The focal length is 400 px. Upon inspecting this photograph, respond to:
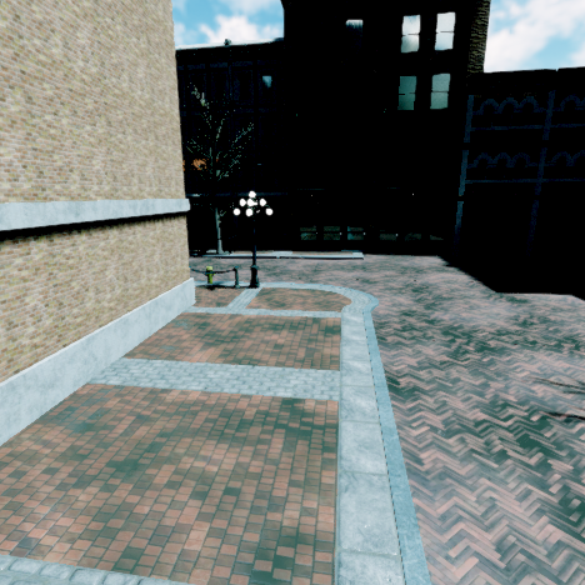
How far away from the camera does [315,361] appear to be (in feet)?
29.1

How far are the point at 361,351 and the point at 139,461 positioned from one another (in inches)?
218

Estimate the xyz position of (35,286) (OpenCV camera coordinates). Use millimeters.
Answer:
(-4341, -91, 6538)

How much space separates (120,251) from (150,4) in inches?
260

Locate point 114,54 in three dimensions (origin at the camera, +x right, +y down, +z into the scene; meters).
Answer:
(-3.94, -5.23, 8.71)

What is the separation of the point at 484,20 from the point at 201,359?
78.8ft

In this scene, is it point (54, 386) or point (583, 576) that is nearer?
point (583, 576)

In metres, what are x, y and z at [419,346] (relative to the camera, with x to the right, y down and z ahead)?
(3.14, 1.37, 10.12)

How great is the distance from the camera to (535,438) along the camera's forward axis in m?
6.38

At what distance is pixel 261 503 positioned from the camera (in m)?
4.77

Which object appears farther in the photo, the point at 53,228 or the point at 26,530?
the point at 53,228

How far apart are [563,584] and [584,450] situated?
8.93 ft

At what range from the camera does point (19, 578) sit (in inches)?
146

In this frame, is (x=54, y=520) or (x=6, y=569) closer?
(x=6, y=569)

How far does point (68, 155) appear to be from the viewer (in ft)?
23.9

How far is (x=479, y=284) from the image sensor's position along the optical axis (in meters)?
17.1

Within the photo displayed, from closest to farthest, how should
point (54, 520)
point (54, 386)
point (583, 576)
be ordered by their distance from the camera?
1. point (583, 576)
2. point (54, 520)
3. point (54, 386)

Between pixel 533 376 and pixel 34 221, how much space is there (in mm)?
9871

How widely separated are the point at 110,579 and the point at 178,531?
779 mm

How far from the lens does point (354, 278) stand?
1839 cm

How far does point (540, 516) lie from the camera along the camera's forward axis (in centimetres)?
483

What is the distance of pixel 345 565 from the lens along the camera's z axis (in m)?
3.96

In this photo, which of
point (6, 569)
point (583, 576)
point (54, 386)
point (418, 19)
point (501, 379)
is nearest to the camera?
point (6, 569)
